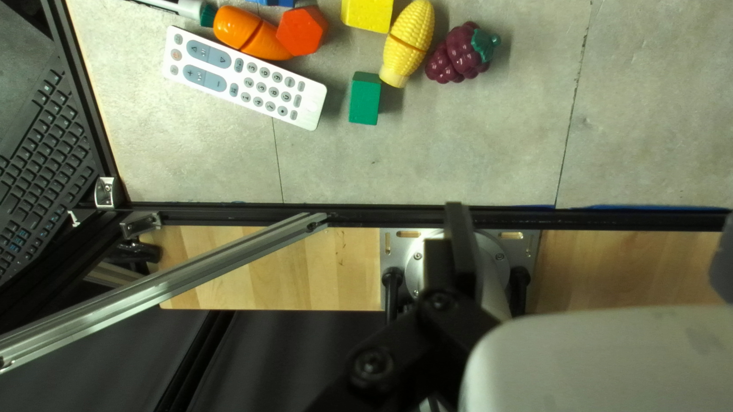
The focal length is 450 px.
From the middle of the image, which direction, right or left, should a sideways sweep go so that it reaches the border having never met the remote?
right
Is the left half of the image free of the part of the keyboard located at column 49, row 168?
no
